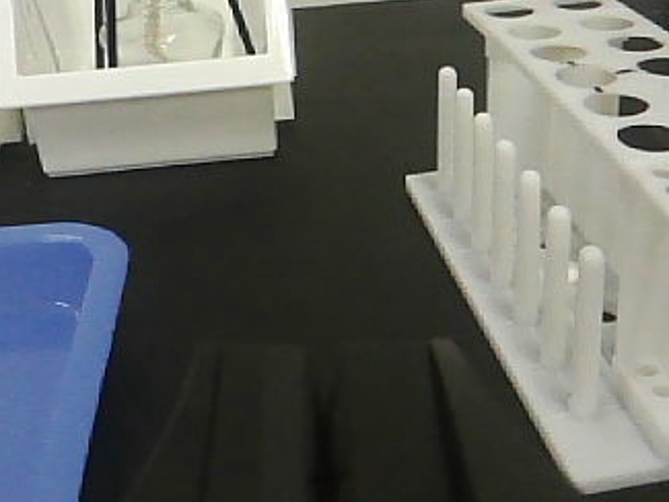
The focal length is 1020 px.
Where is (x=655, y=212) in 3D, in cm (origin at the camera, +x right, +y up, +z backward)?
(10.1, 1.2, -32.1)

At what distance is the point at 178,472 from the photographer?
0.295 feet

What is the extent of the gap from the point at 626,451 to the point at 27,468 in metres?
0.207

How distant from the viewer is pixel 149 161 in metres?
0.561

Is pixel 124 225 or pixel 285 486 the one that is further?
pixel 124 225

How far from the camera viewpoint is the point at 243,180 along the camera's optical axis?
54.8 cm

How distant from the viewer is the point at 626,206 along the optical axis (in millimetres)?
349

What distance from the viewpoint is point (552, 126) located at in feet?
1.317

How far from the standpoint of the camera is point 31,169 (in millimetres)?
571

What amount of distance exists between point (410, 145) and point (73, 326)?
22.5cm

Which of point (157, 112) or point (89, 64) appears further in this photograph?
point (89, 64)

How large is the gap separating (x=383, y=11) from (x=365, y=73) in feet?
0.420

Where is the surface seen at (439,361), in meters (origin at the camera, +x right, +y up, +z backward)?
(0.011, -0.011, -0.106)

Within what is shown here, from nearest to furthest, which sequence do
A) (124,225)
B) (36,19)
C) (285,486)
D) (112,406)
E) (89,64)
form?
1. (285,486)
2. (112,406)
3. (124,225)
4. (36,19)
5. (89,64)

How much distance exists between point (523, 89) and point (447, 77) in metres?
0.050

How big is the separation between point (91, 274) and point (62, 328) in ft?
0.112

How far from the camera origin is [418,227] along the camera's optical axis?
0.496 m

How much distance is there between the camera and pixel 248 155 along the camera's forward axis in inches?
22.35

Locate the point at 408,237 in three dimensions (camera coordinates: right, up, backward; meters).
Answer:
(0.036, 0.007, -0.489)

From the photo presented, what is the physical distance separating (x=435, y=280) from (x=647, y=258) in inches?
4.92

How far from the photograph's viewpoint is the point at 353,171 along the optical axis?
1.799ft

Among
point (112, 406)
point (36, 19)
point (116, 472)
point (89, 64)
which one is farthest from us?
point (89, 64)

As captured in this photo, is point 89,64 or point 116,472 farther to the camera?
point 89,64
